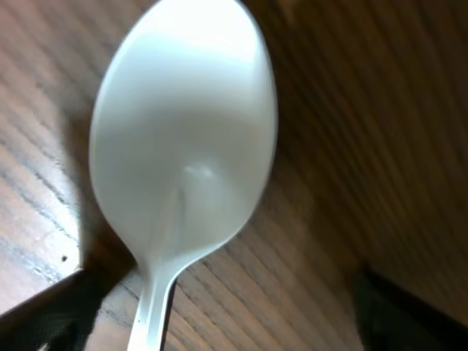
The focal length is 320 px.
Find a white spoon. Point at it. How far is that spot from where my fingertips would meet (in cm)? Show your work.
Where the fingertips would meet: at (219, 288), depth: about 9.5 cm
White spoon: at (184, 127), depth: about 6.7 cm
Ahead = object depth - fingertip depth = 6.7 - 9.5 = -2.8 cm
Right of the fingertips: about -0.7 cm
Down from the fingertips: about -4.4 cm
Straight-line distance = sqrt(ahead^2 + right^2 + down^2) = sqrt((-2.8)^2 + (-0.7)^2 + (-4.4)^2) = 5.3 cm
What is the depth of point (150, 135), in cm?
6.8
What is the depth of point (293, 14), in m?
0.064
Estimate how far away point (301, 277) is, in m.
0.094
